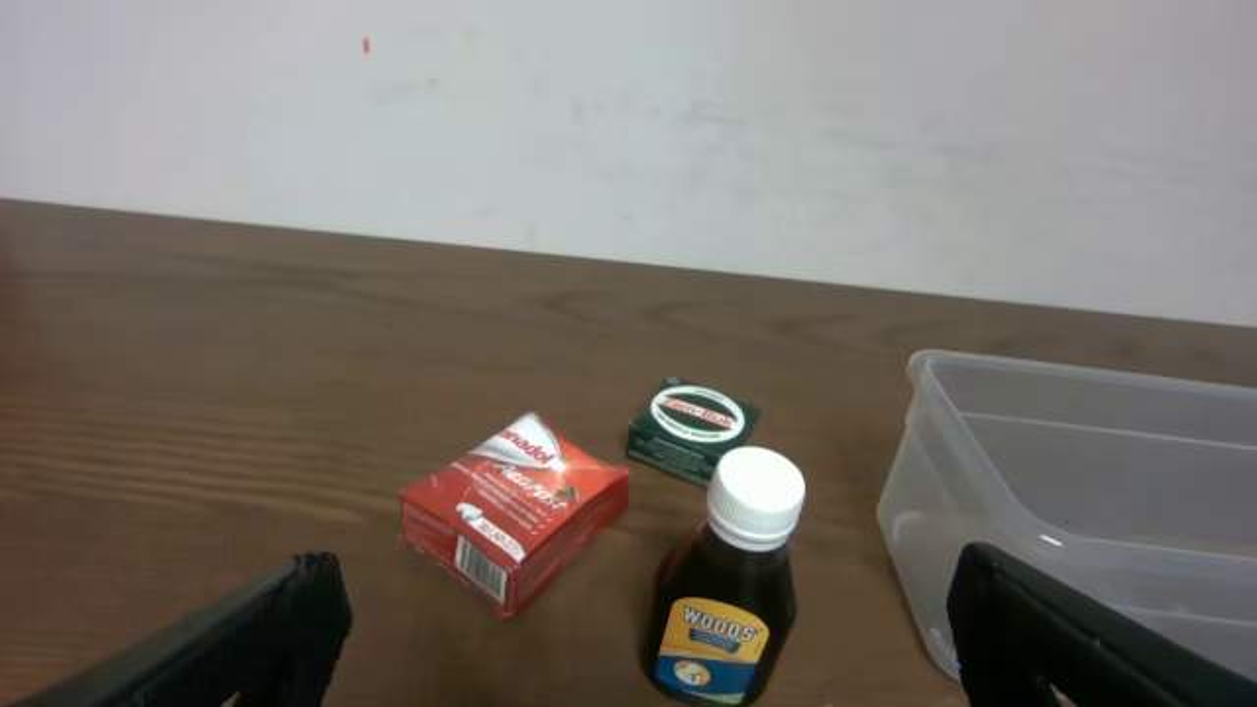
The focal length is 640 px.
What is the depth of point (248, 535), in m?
0.300
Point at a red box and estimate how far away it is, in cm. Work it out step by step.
Pixel: (503, 513)
Edge pixels: (447, 565), (571, 445)
Size in the image = √((571 − 447)² + (565 − 445)²) = 173 px
True size ≈ 8.1 cm
Distance from the camera = focal length × true size / size in the image = 640 × 8.1 / 173 = 30.0 cm
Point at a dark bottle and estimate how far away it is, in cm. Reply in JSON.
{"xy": [721, 615], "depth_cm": 22.1}
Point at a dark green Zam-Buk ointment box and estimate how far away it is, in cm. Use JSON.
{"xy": [696, 423], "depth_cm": 37.1}
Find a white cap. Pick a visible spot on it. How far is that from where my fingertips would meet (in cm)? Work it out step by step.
Where the fingertips would meet: at (627, 580), depth ≈ 9.5 cm
White cap: at (757, 488), depth ≈ 20.4 cm
Ahead = object depth − fingertip depth = 20.4 − 9.5 = 10.9 cm
Right of the fingertips ≈ 4.0 cm
Down from the fingertips ≈ 0.9 cm
Total distance = √(ahead² + right² + down²) = √(10.9² + 4.0² + 0.9²) = 11.6 cm
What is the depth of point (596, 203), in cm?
58.9
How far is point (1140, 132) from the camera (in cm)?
55.6
